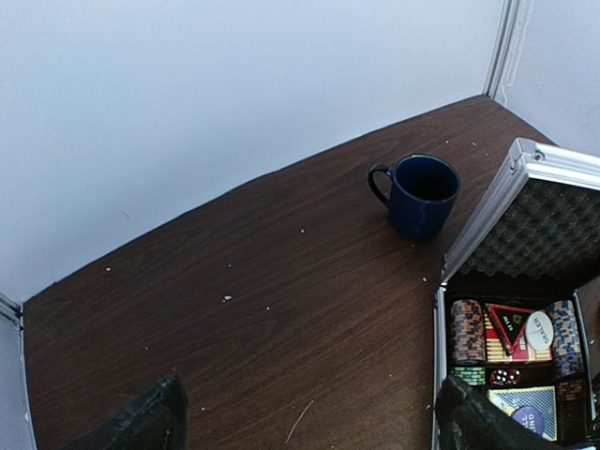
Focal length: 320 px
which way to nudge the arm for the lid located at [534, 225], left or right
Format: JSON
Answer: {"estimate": "right"}
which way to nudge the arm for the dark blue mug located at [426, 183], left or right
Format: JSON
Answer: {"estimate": "right"}
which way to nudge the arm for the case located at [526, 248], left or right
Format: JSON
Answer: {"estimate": "right"}
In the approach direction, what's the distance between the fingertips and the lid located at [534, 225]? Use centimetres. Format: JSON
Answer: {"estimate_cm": 15.1}
